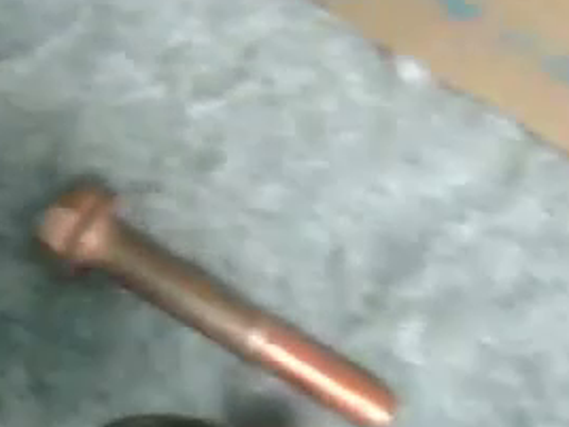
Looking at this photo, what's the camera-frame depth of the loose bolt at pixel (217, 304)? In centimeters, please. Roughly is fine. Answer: Around 18 centimeters
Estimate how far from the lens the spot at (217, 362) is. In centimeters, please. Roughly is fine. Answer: Around 18 centimeters
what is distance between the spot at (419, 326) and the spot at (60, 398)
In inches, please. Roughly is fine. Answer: Around 3 inches
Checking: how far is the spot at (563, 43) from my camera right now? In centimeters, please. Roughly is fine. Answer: Around 17 centimeters
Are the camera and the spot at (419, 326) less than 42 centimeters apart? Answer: Yes
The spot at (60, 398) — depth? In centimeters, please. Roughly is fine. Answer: Around 18 centimeters
